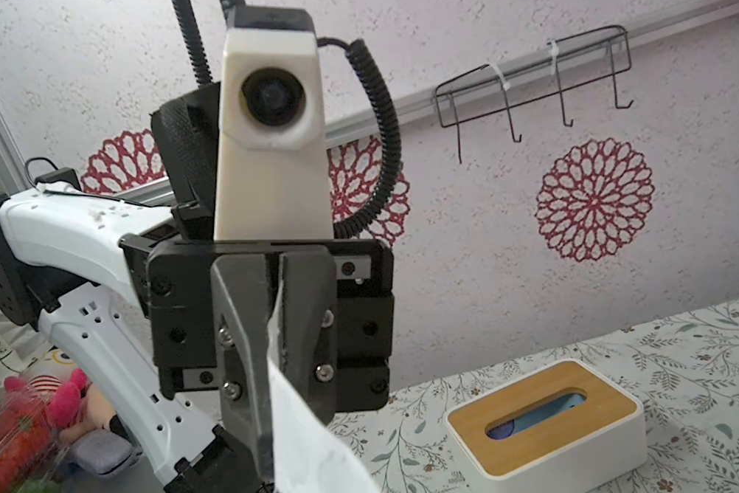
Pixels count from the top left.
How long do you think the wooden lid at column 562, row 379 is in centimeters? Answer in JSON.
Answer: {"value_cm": 17.0}
